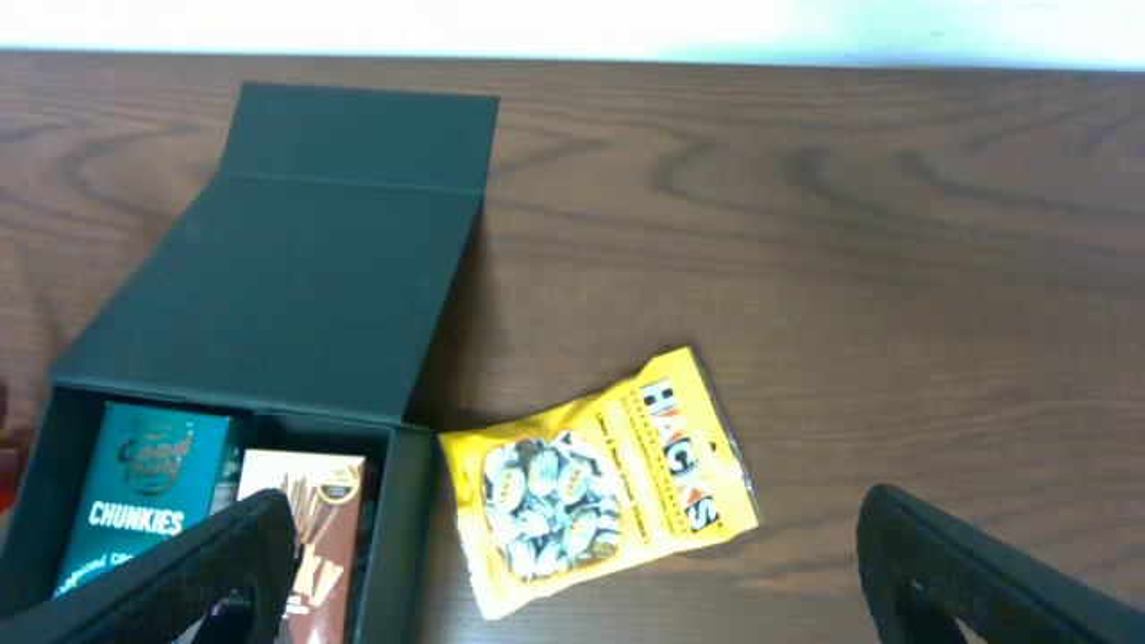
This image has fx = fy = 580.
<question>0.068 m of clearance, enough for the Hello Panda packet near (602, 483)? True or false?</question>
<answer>false</answer>
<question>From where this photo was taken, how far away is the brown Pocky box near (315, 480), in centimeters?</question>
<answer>34.0 cm or so.</answer>
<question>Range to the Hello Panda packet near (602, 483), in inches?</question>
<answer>It's roughly 13.2 in from the lens.</answer>
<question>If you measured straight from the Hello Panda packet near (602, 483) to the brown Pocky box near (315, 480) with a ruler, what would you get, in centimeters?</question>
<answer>~16.8 cm</answer>
